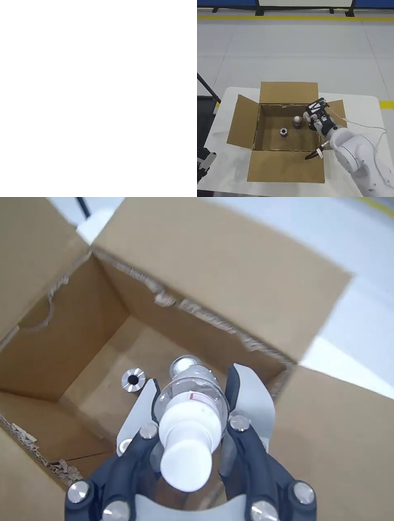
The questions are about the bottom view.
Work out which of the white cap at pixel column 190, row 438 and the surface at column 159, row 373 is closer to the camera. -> white cap at pixel column 190, row 438
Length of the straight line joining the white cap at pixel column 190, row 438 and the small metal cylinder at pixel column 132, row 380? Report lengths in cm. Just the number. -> 28.4
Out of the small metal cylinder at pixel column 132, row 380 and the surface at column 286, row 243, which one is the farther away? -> small metal cylinder at pixel column 132, row 380
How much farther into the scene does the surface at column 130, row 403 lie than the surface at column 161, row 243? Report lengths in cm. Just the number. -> 9.3
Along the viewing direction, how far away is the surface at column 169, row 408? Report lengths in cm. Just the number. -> 8.1
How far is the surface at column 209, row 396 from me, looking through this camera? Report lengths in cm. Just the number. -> 9.3
